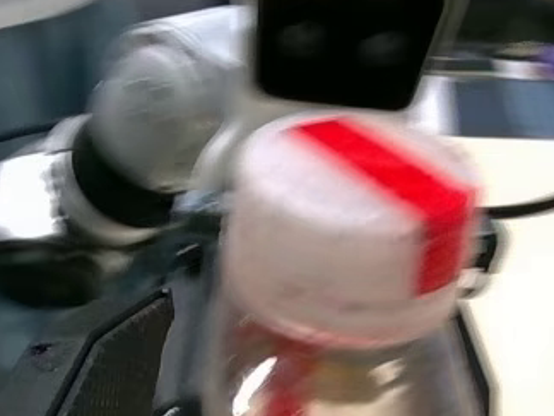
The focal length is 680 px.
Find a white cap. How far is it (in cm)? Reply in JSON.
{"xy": [351, 218], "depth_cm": 8.6}
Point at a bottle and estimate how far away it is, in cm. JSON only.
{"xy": [313, 303], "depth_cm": 9.2}
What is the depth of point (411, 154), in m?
0.095
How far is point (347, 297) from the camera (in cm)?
9.0
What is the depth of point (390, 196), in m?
0.088
